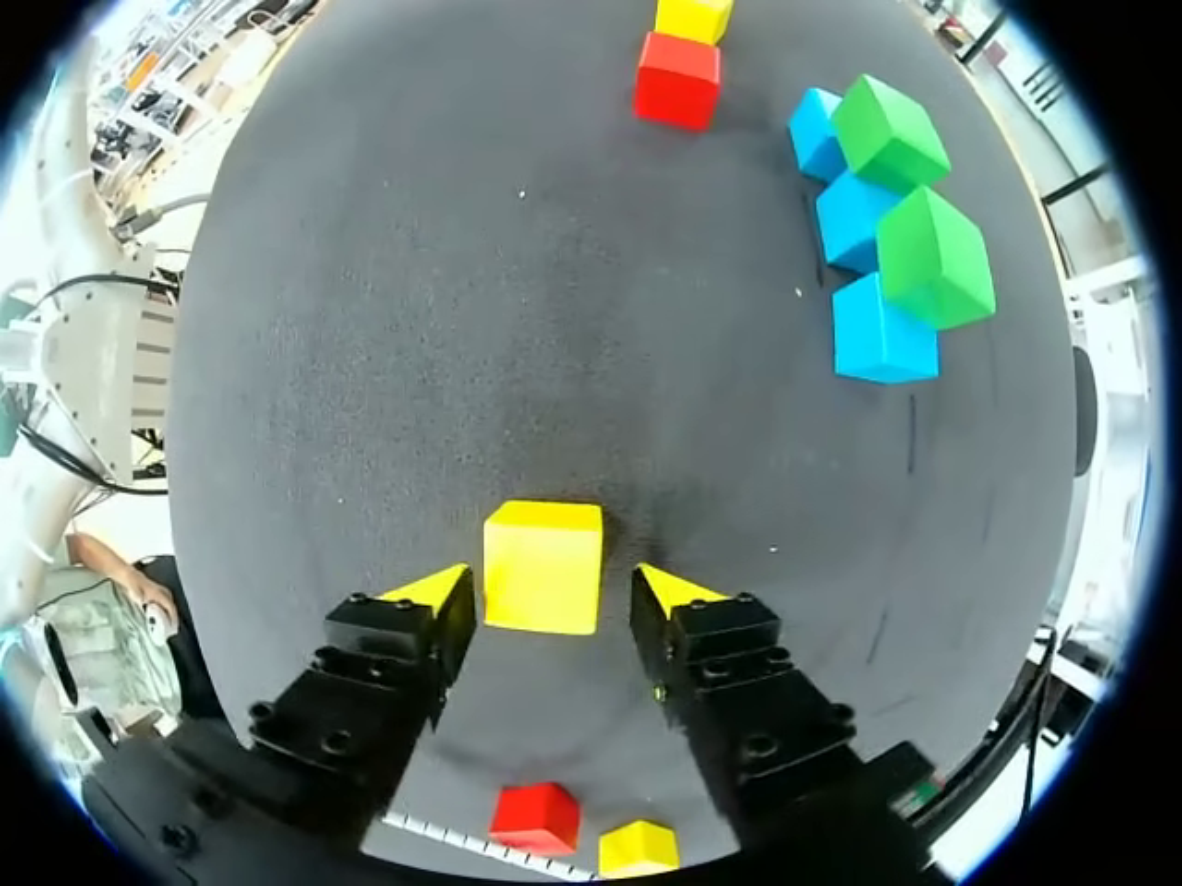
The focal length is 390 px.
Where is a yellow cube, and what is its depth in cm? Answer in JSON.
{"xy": [543, 545], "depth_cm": 9.1}
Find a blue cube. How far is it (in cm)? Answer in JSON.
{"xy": [883, 346], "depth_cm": 8.4}
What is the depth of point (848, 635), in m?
0.11
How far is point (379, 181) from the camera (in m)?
0.12
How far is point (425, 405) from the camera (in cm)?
12.4
